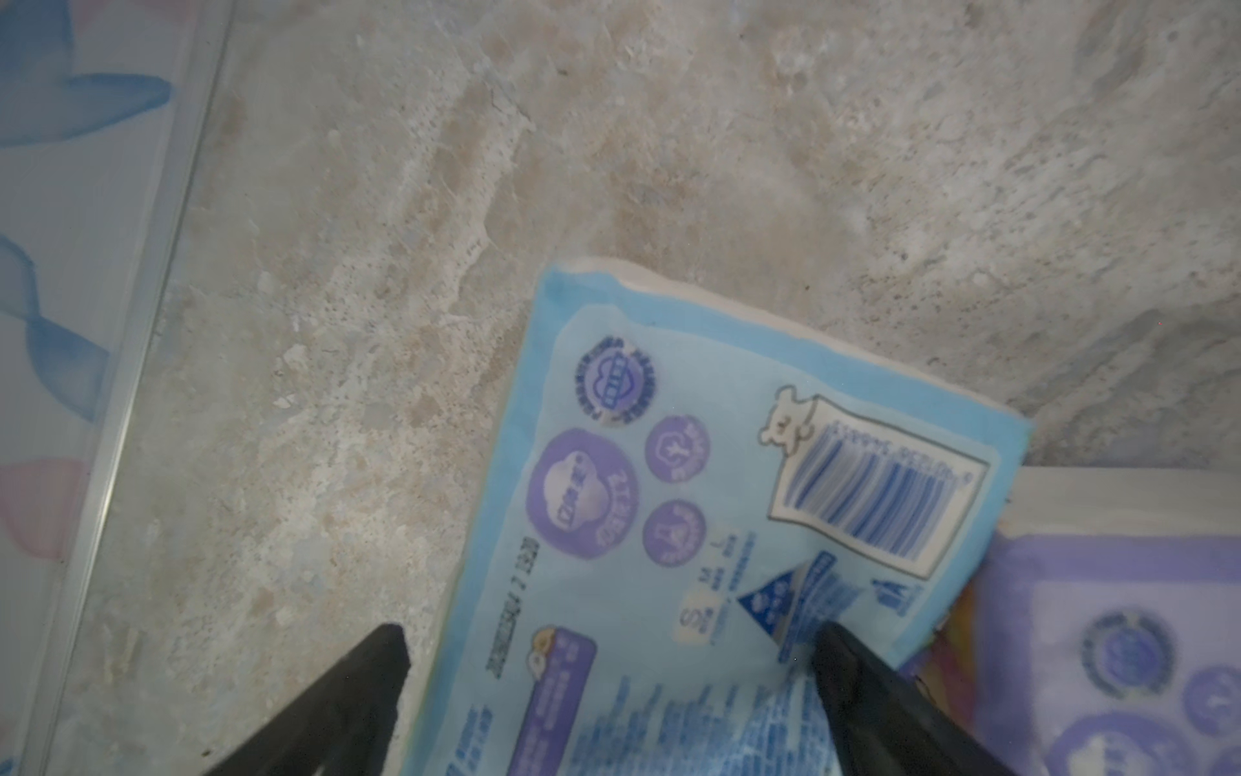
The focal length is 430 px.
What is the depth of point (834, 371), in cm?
7.7
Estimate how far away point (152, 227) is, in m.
0.153
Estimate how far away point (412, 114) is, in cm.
13.7
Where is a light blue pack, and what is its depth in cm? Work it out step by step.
Pixel: (739, 486)
Edges: (478, 508), (928, 636)
Size in the image = √((928 - 478)² + (636 - 508)²) = 468 px
Physical size ≈ 9.1 cm
Depth = focal length · physical size / size in the image = 430 · 9.1 / 468 = 8.4 cm
